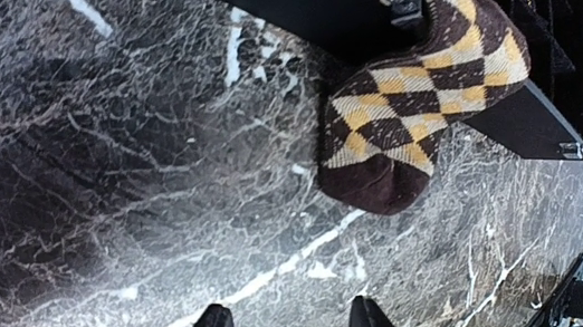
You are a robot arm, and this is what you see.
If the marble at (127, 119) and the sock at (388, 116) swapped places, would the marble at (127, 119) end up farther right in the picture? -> yes
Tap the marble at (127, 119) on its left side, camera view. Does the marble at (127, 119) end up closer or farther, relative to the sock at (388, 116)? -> closer
